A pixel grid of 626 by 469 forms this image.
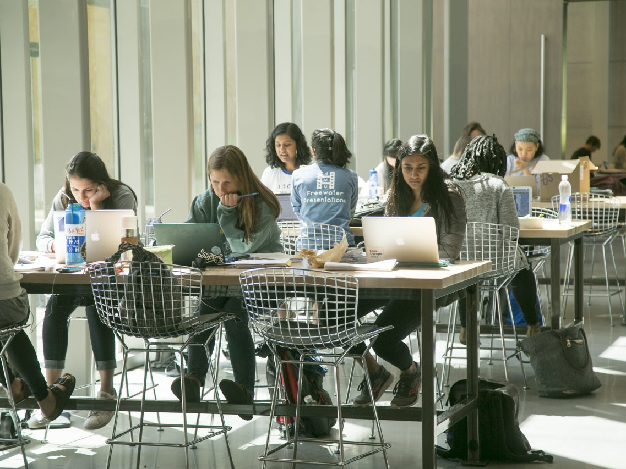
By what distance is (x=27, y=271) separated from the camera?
702 centimetres

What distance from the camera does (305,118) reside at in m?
16.2

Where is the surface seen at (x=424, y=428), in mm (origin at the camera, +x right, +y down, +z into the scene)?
(430, 748, 6166)

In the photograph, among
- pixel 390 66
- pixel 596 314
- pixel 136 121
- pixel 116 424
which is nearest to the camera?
pixel 116 424

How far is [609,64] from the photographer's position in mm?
34129

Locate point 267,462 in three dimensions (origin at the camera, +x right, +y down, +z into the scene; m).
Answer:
(-0.20, 1.02, 7.17)

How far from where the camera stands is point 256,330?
6528mm

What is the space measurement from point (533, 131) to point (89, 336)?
6193 mm

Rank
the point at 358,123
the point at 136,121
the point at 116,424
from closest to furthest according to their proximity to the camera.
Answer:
the point at 116,424, the point at 136,121, the point at 358,123

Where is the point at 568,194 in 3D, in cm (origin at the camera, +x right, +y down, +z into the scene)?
(184, -29, 1152)

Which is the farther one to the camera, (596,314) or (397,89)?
(397,89)

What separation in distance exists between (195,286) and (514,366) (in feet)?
15.6

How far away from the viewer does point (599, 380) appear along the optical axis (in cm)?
964

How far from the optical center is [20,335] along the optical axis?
7.02m

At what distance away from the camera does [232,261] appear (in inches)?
285

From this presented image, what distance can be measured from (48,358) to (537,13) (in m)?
17.6

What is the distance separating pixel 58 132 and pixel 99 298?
2.43 m

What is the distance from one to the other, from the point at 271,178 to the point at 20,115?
13.8 ft

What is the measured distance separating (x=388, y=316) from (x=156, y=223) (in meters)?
1.11

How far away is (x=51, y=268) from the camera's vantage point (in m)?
7.17

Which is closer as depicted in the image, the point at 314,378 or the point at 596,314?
the point at 314,378

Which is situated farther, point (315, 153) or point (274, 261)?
point (315, 153)

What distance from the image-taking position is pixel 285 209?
11282 mm
